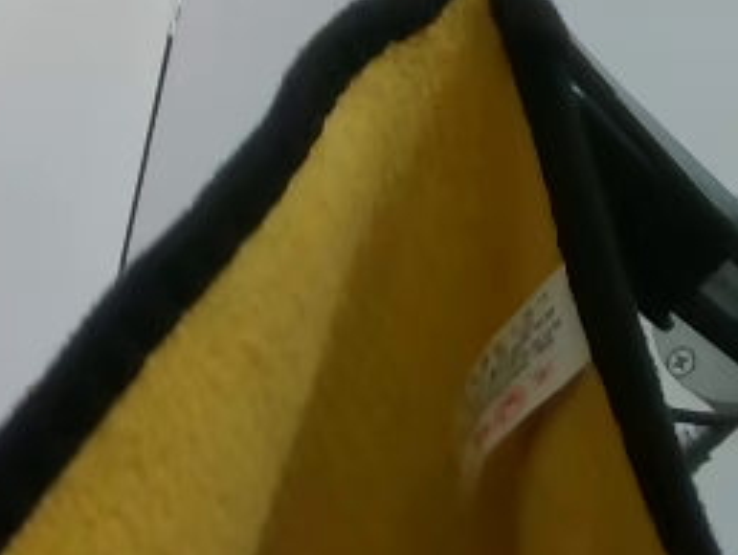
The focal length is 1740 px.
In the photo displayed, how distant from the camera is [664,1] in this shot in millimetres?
1046

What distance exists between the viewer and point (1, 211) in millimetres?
923

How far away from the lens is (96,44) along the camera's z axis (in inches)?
39.84

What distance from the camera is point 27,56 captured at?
949mm

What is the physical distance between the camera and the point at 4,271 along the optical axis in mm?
924
